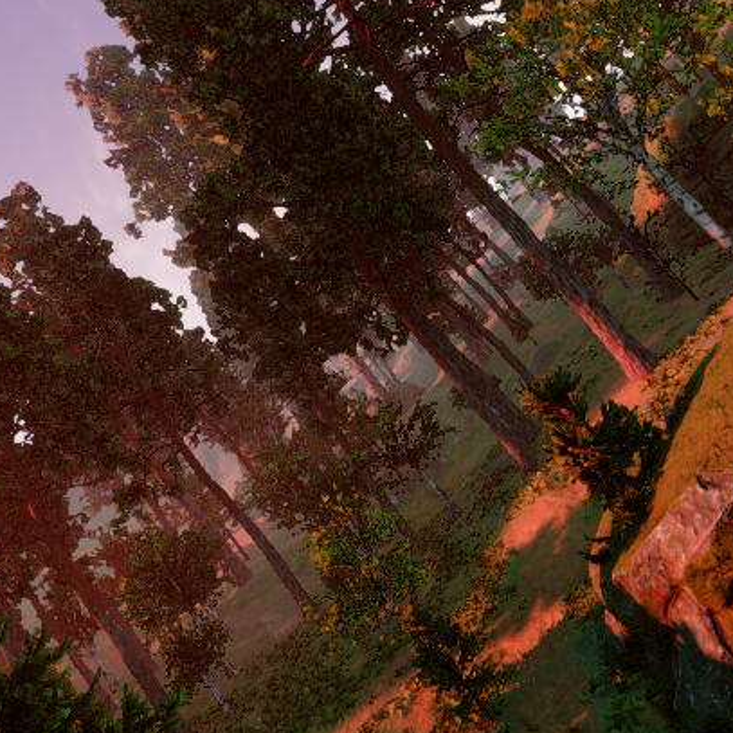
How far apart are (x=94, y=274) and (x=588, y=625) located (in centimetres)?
3541

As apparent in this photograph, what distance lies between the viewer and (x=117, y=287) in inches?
1524

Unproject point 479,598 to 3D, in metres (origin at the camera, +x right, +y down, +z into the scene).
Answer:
(4.08, 8.07, 21.83)

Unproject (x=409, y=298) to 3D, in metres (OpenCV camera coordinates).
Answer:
(2.55, -4.19, 33.38)

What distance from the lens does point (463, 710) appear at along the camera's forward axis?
16.1 m

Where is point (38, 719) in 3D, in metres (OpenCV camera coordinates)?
(-7.14, 7.54, 14.00)

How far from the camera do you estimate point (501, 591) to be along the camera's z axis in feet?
69.7

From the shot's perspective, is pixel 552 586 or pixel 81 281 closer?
pixel 552 586

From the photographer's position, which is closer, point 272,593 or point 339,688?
point 339,688

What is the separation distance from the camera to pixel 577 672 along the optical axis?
15.6 m

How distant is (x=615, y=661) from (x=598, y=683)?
2.04 feet

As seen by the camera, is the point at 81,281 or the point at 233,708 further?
the point at 81,281

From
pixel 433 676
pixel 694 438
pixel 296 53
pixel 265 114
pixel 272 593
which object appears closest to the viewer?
pixel 694 438

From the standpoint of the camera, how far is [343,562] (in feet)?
68.7

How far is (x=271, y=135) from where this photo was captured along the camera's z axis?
26388 mm

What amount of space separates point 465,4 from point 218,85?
17305mm

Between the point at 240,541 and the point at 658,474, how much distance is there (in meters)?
72.7

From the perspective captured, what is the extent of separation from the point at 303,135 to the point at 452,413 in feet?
104

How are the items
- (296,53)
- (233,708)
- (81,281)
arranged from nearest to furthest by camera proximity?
1. (296,53)
2. (233,708)
3. (81,281)

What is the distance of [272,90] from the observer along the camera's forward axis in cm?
2703

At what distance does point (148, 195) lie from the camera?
67507mm

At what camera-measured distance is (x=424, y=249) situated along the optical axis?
26.0 meters

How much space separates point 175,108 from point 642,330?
5998 cm
